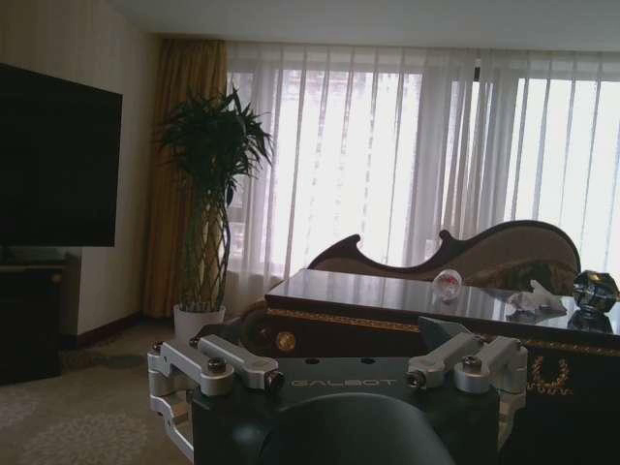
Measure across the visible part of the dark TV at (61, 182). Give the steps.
Actual size ~ 89.3 cm
Endpoints: (61, 79), (61, 245)
Apparent size = 245 - 79 = 166 px
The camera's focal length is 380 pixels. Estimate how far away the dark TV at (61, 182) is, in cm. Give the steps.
Distance from the camera = focal length * actual size / apparent size = 380 * 89.3 / 166 = 204.4 cm
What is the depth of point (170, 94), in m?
2.92
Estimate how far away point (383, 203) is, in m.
2.92
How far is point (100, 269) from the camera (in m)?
2.54
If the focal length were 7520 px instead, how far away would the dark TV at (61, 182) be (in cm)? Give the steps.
Distance from the camera = focal length * actual size / apparent size = 7520 * 89.3 / 166 = 4045.4 cm
